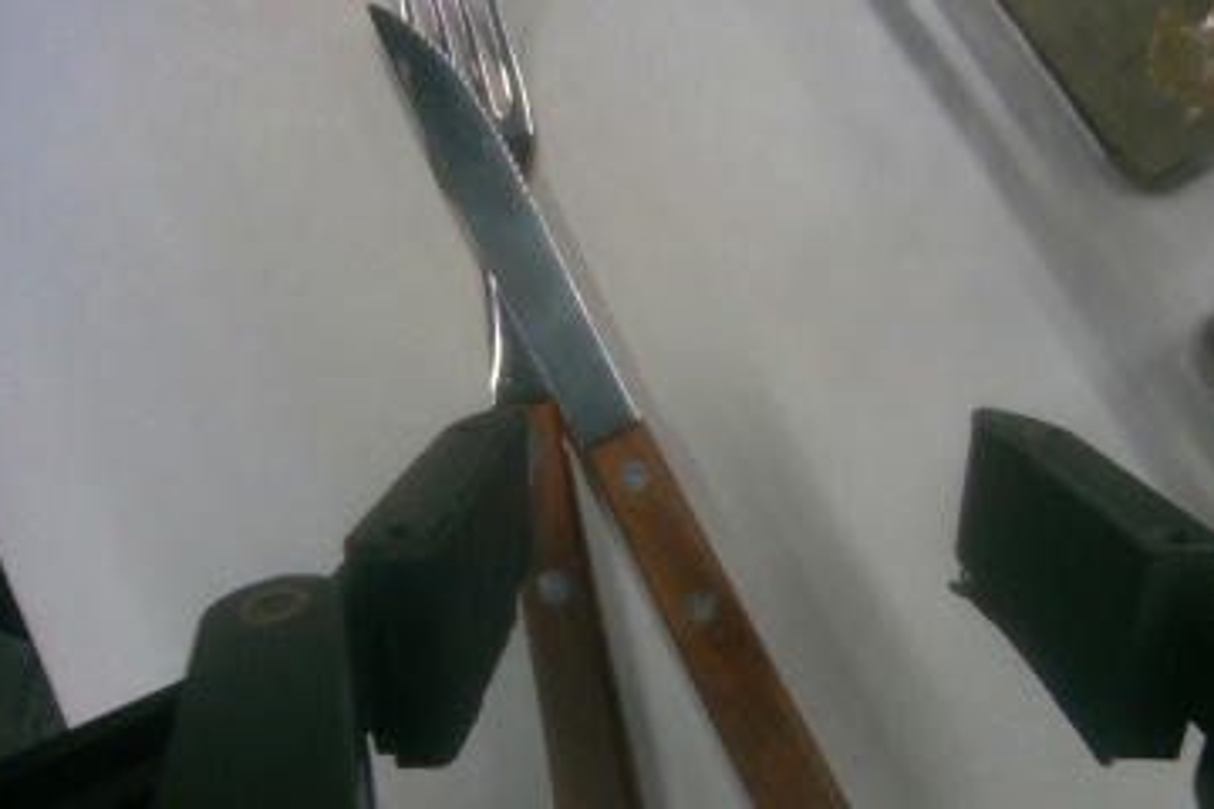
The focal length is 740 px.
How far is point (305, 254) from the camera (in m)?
0.160
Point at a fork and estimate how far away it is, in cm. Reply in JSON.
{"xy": [588, 753], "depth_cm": 12.2}
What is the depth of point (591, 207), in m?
0.161
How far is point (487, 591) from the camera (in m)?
0.082
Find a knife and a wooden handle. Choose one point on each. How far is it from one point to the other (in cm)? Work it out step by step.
Knife: at (753, 712), depth ≈ 13.7 cm
Wooden handle: at (777, 760), depth ≈ 13.4 cm
Difference in the image plane ≈ 0.9 cm
Depth difference = 13.7 - 13.4 = 0.3 cm
Straight-line distance = sqrt(difference in the image plane^2 + depth difference^2) = sqrt(0.9^2 + 0.3^2) = 0.9 cm
